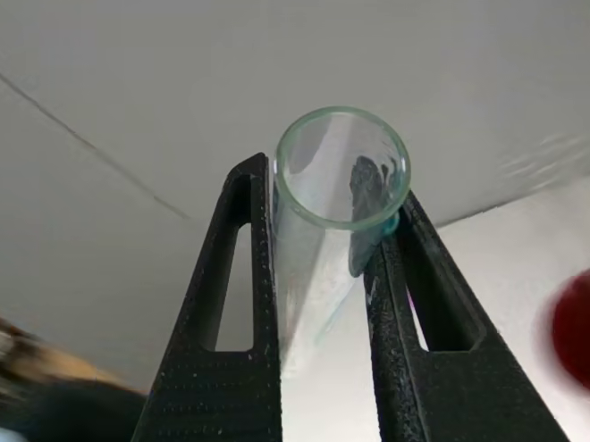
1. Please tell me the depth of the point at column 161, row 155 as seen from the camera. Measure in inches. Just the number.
20.7
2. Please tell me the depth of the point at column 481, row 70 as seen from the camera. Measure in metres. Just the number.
0.412
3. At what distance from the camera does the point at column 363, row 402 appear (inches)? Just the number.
19.3
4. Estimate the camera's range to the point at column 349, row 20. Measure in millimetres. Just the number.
395
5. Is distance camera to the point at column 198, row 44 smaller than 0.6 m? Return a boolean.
True
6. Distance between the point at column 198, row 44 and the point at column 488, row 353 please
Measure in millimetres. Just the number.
389
